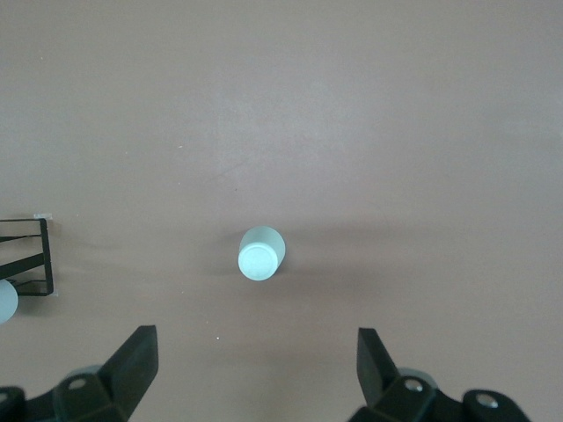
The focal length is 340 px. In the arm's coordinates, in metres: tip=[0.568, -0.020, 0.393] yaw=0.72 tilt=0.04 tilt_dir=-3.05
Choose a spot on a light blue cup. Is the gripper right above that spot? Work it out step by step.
Light blue cup: pixel (262, 245)
Going straight down, the gripper lands at: (282, 226)
Gap right in the picture ~ -0.025 m
Gap up in the picture ~ -0.015 m
Picture right, in the arm's axes = (cos(yaw), sin(yaw)) = (cos(0.72), sin(0.72)) = (0.752, 0.659)
Picture up, in the arm's axes = (-sin(yaw), cos(yaw)) = (-0.659, 0.752)
Move = gap right * picture right + gap up * picture up = -0.025 * (0.752, 0.659) + (-0.015) * (-0.659, 0.752) = (-0.009, -0.028) m
New position = tip + move = (0.568, -0.020) + (-0.009, -0.028) = (0.559, -0.048) m
Length of the move = sqrt((-0.009)**2 + (-0.028)**2) = 0.029 m
Lined up (within 0.02 m)? 0.029 >= 0.02, so no
